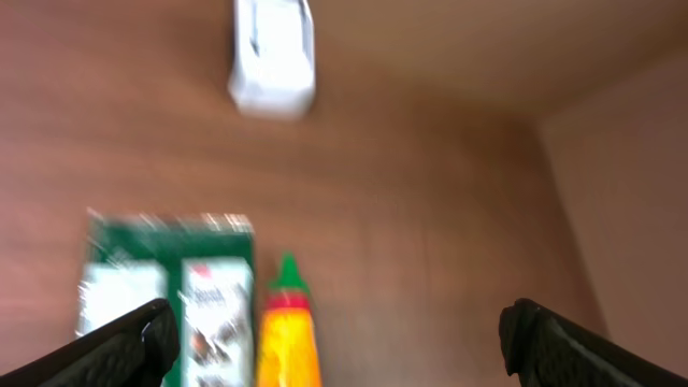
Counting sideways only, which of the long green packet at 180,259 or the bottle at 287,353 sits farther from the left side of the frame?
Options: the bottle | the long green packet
the bottle
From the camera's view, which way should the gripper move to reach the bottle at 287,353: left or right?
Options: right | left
left
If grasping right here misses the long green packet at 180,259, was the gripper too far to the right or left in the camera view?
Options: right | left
right
